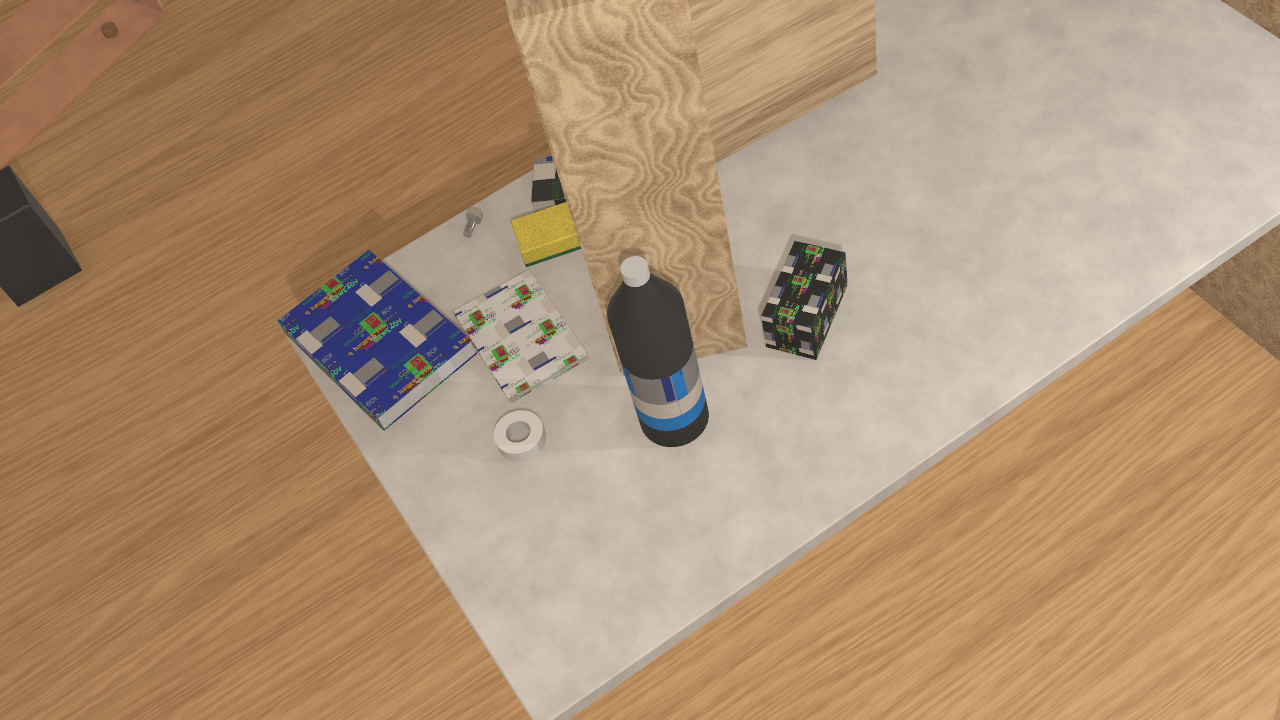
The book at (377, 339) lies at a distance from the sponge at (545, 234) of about 27 cm.
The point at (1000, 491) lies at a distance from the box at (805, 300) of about 75 cm.
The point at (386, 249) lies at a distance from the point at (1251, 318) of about 162 cm.
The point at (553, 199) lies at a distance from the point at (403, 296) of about 25 cm.
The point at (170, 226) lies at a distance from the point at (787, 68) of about 159 cm.
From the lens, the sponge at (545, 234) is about 190 cm away.
